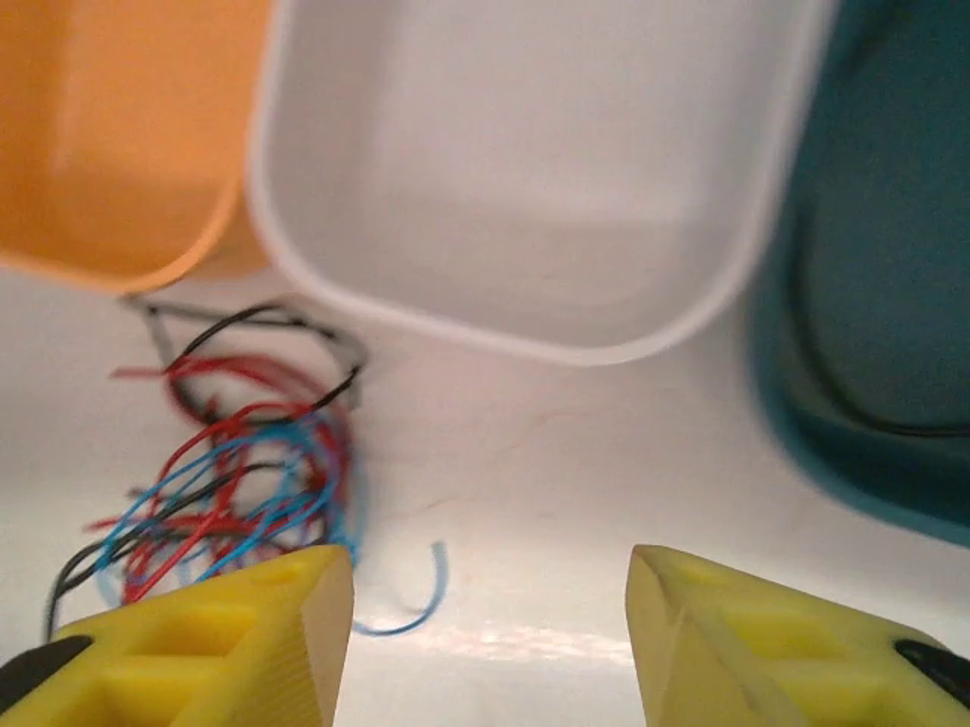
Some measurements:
Give the straight-line distance between the teal bin seen at [860, 311] and the tool tip.
Answer: About 18.8 cm.
Is the white bin seen at [537, 177] on the left or right of the gripper as seen in the photo?
Answer: Right.
Aligning with the orange bin seen at [126, 94]. Lateral correction? Vertical correction?
Answer: 17.2 cm to the left and 6.1 cm up.
In the gripper's own coordinates, how far up or down is the white bin seen at [537, 177] from its approach axis?
Answer: 3.2 cm up.
After going 14 cm forward, am I still short of the white bin seen at [537, 177]? (yes/no)
Answer: Yes.
